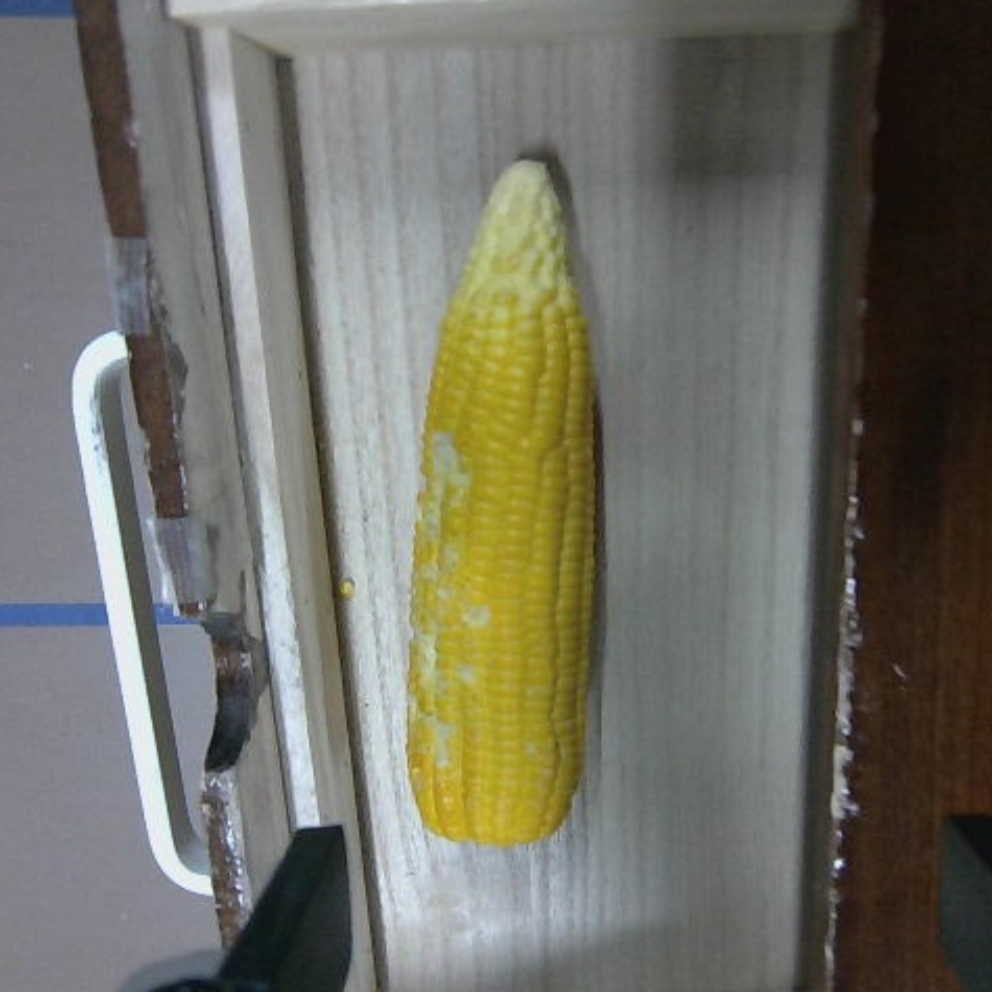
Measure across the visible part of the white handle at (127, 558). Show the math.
Actual span ≈ 15.9 cm
Edge pixels: (93, 341), (179, 884)
Span in the image = √((179 - 93)² + (884 - 341)²) = 550 px
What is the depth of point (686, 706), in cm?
30.8
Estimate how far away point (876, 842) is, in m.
0.220
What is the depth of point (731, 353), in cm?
28.0
